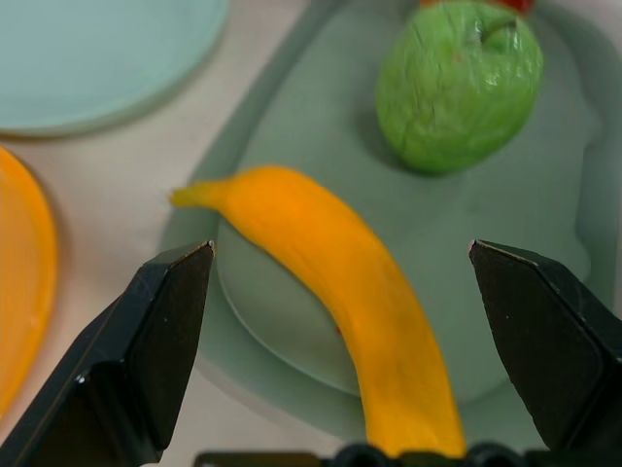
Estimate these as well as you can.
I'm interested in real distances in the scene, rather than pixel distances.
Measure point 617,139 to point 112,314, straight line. 10.5 inches
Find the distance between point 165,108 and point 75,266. 3.8 inches
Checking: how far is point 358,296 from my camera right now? 5.6 inches
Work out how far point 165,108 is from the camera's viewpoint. 8.4 inches
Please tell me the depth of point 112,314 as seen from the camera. 2.6 inches
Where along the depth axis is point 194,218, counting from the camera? 7.3 inches
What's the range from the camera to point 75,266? 7.0 inches
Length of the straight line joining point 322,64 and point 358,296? 6.1 inches
